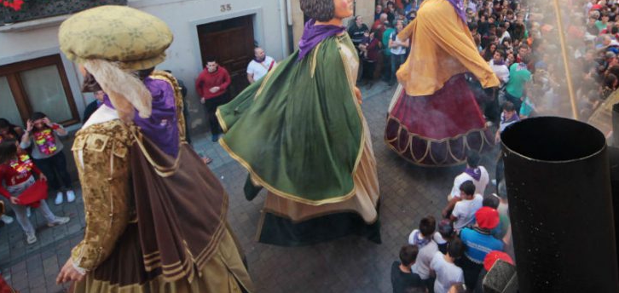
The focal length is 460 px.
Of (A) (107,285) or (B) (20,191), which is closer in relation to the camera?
(A) (107,285)

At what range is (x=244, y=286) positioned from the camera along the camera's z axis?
3.93 metres

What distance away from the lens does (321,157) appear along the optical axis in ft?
15.5

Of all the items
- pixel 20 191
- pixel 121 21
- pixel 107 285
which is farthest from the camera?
pixel 20 191

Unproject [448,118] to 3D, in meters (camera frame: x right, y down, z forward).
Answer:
(1.82, -0.36, 5.86)

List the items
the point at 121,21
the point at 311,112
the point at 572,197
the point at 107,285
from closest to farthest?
1. the point at 572,197
2. the point at 121,21
3. the point at 107,285
4. the point at 311,112

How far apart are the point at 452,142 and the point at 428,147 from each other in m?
0.32

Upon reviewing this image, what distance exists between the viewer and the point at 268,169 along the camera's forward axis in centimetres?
475

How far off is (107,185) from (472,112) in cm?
444

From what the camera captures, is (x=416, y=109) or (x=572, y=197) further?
(x=416, y=109)

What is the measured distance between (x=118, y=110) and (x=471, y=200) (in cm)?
304

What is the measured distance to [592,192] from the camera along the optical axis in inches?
39.6

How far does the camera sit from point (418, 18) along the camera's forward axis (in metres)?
5.39

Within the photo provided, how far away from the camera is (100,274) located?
132 inches

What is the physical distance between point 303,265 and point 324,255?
10.0 inches

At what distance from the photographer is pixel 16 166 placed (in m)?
5.79

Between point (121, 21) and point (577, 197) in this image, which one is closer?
point (577, 197)

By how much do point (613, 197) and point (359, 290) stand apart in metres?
3.55

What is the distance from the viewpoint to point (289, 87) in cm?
476

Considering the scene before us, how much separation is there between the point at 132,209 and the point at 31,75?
4703 millimetres

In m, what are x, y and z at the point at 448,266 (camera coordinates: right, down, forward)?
(1.17, 1.00, 3.78)

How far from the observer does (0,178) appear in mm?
5739

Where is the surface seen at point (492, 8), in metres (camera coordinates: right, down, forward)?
(3.93, -2.98, 9.41)
